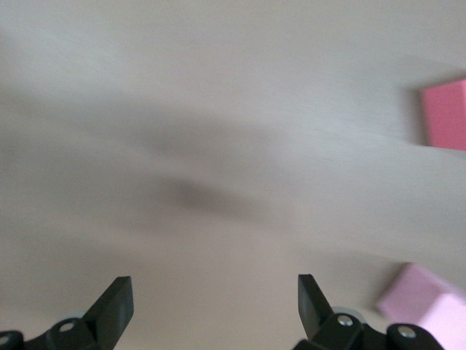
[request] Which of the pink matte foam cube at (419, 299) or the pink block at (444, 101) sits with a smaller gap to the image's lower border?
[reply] The pink matte foam cube
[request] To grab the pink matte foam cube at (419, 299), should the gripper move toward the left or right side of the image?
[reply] Right
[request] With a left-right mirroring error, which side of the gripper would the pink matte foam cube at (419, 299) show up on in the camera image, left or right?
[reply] Left
